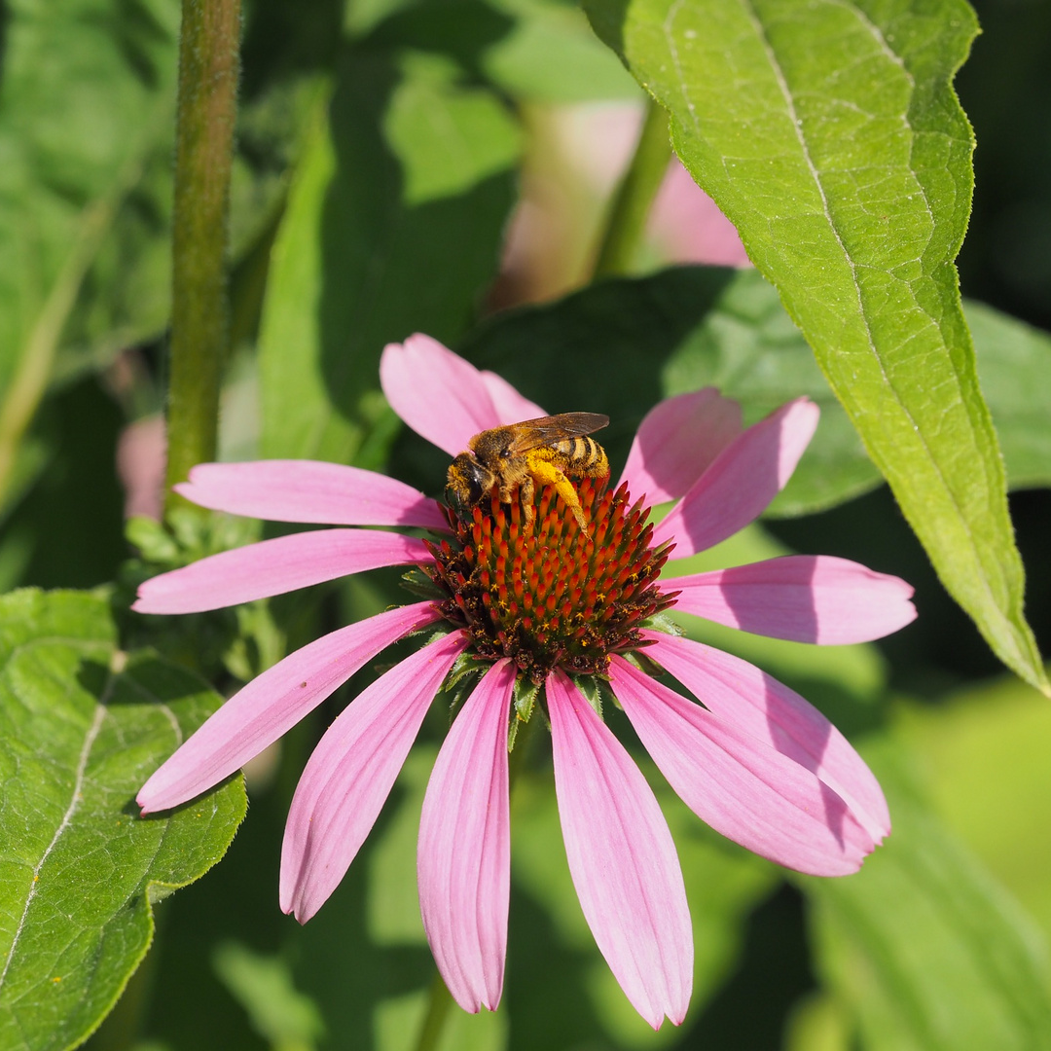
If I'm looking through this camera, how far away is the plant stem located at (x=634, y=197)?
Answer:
Roughly 20.9 cm
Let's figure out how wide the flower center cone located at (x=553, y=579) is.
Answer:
Roughly 2.0 cm
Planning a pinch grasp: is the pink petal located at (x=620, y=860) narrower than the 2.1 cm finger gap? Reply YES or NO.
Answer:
YES
